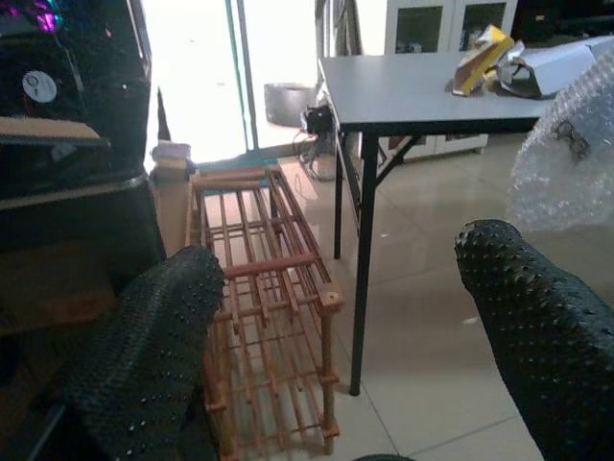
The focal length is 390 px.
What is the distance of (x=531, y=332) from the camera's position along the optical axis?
0.234ft

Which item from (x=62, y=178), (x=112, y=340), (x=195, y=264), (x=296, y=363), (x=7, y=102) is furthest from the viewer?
(x=296, y=363)

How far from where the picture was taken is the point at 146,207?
484 mm

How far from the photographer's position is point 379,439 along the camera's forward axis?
2.827ft

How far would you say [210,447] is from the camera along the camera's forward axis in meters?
0.739

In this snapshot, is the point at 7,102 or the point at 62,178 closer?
the point at 62,178

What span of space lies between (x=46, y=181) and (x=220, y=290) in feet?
1.529

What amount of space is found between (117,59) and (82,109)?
284 mm

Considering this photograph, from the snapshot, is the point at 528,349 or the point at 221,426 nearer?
the point at 528,349

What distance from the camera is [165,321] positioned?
7.0cm

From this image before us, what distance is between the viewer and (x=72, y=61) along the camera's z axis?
2.088ft

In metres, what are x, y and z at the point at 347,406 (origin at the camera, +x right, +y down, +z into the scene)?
(0.087, 0.410, 0.926)

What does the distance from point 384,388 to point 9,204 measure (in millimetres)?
849

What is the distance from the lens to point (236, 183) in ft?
3.057

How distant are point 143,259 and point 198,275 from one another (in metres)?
0.475

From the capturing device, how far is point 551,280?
7.1 cm

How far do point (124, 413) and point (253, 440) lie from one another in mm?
907

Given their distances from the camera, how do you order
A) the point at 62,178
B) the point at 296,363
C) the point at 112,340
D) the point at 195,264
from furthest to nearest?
the point at 296,363 > the point at 62,178 > the point at 195,264 > the point at 112,340

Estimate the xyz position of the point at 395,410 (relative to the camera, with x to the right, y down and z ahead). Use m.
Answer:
(0.198, 0.413, 0.913)

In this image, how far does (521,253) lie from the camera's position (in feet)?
0.263

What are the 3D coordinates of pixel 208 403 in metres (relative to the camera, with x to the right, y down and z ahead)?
(-0.174, 0.287, 0.657)

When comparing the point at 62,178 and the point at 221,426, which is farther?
the point at 221,426

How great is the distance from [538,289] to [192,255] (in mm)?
72
